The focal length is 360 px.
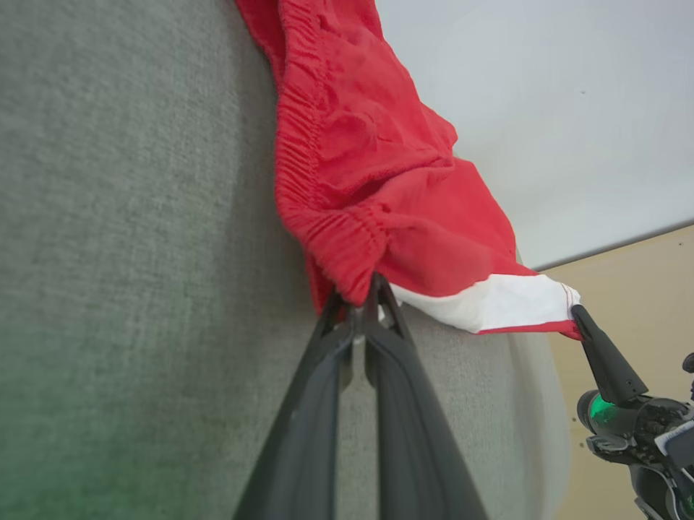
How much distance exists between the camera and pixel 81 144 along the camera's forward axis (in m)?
0.078

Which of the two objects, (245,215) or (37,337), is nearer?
(37,337)

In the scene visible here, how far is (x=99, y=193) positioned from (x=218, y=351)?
0.165 ft

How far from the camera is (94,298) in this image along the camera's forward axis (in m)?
0.075

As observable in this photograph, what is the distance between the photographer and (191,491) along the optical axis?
88mm

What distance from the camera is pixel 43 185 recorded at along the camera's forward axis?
7.0 cm

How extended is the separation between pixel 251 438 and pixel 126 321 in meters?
0.052

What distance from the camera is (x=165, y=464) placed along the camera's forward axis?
0.274 ft

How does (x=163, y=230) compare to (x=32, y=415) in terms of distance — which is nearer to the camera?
(x=32, y=415)

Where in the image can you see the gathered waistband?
[340,246]

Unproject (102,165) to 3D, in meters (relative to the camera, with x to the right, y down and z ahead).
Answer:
(-0.057, -0.022, 0.081)

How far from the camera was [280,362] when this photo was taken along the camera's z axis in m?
0.121

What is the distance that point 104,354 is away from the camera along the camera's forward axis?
7.5 centimetres

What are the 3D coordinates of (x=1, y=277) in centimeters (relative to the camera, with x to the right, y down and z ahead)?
(-6.3, 0.3, 6.2)

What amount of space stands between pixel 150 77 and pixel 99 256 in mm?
54

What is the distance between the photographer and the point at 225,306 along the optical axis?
0.343 feet

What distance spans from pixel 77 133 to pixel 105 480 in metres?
0.075

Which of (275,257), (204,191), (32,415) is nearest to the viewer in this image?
(32,415)
